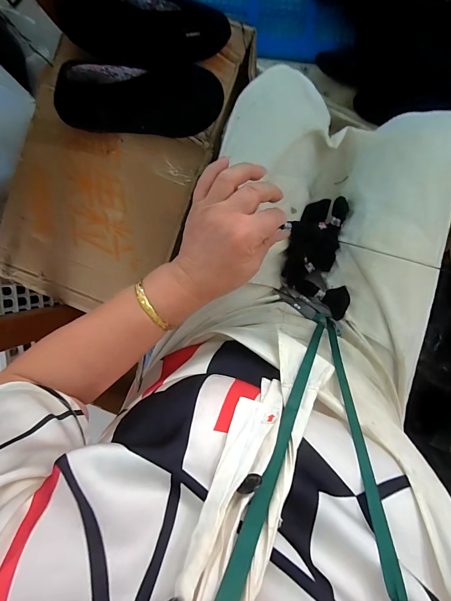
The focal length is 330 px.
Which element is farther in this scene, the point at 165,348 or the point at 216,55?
the point at 216,55

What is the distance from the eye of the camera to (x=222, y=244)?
28.9 cm

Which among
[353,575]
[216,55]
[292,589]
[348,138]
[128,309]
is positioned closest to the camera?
[292,589]

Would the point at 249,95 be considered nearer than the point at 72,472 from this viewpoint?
No

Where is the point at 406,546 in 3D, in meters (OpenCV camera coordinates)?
(0.111, 0.151, 0.199)

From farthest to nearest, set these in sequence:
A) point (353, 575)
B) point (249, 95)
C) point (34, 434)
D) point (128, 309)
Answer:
point (249, 95) → point (128, 309) → point (34, 434) → point (353, 575)

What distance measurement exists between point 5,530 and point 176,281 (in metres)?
0.21

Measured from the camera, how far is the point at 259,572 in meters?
0.15

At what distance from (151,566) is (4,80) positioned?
95.3cm

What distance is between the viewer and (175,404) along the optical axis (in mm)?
227

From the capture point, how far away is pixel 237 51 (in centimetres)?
54.3

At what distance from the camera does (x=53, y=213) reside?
0.57 metres

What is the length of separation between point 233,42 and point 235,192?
1.341 feet

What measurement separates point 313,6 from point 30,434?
3.262 feet

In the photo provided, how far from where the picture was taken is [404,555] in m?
0.20

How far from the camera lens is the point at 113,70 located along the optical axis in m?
0.50

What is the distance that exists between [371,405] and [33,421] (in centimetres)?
28.8

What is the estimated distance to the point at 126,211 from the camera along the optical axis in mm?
556

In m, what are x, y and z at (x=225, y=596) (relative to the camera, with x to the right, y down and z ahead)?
(0.000, 0.124, 0.136)

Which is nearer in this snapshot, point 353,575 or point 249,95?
point 353,575

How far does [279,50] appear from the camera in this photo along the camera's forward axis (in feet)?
2.50

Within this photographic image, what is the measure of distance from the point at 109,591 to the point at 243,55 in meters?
0.68

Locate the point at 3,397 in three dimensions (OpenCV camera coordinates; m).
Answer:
(-0.177, 0.078, 0.260)
